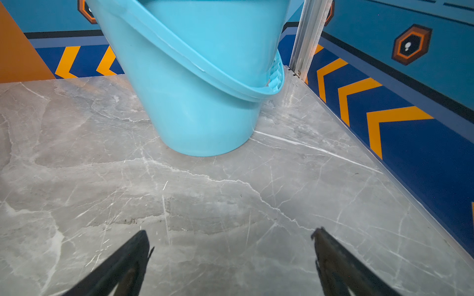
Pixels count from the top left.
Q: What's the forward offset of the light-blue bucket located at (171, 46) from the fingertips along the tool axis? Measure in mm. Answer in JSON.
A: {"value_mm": 47}
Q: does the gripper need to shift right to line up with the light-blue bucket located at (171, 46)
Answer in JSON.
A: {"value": false}
